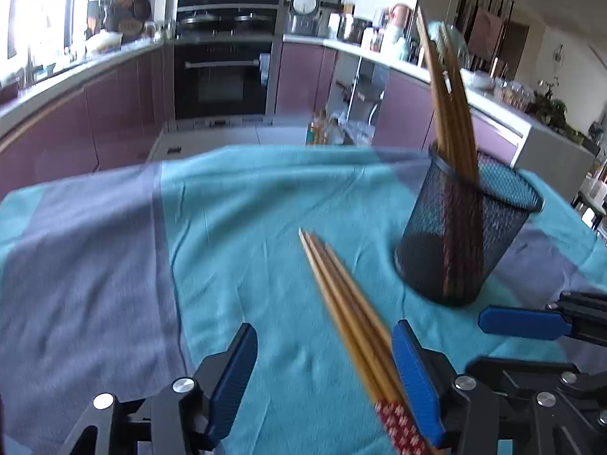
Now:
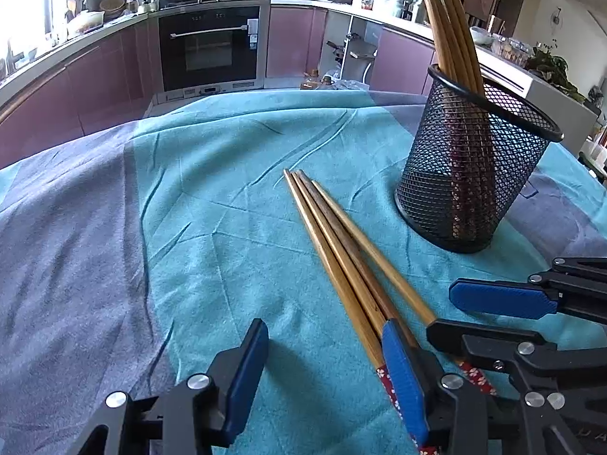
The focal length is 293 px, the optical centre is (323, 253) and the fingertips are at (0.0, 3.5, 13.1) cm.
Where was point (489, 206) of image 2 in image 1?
[476, 267]
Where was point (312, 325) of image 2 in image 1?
[321, 367]
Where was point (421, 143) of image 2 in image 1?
[420, 207]
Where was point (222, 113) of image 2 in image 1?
[241, 167]
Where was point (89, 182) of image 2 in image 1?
[119, 224]
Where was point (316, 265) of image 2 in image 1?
[326, 317]
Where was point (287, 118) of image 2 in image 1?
[301, 178]
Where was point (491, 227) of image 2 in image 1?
[478, 285]
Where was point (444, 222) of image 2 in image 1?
[437, 279]
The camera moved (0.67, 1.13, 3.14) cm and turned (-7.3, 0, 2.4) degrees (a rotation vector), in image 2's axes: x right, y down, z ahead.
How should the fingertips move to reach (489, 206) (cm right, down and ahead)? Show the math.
In image 1: (476, 267)
Lens distortion: too large to triangulate
Estimated depth ≈ 16.0 cm
Right of the camera ≈ 10.3 cm
Down from the camera ≈ -2.9 cm
From the fingertips = (right, down, depth) - fingertips = (10.3, -2.9, 16.0) - (0.0, 3.5, 13.1) = (10.3, -6.4, 2.9) cm
Between the fingers? no
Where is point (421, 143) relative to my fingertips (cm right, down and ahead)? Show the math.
In image 1: (420, 207)
Lens distortion: too large to triangulate
Estimated depth ≈ 16.6 cm
Right of the camera ≈ 6.1 cm
Down from the camera ≈ -6.9 cm
From the fingertips = (right, down, depth) - fingertips = (6.1, -6.9, 16.6) - (0.0, 3.5, 13.1) = (6.1, -10.4, 3.5) cm
Between the fingers? no
